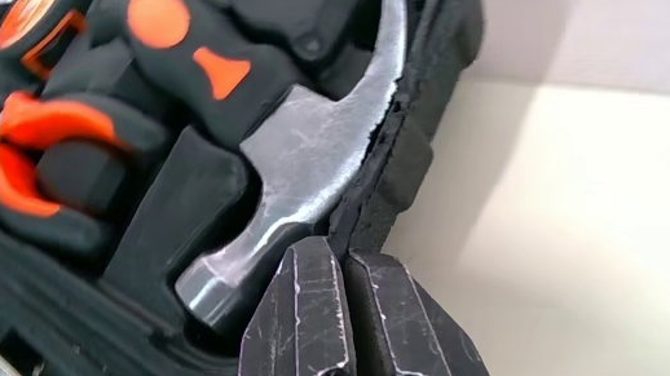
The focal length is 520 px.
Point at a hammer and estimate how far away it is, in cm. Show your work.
Position in the image: (302, 182)
Endpoints: (184, 304), (405, 26)
Apparent size = √((405 − 184)² + (304 − 26)²) = 355 px
Real size ≈ 8.0 cm
Depth = focal length × real size ÷ apparent size = 520 × 8.0 ÷ 355 = 11.7 cm
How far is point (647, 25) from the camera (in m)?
0.130
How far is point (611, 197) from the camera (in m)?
0.116
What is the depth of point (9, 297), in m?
0.152
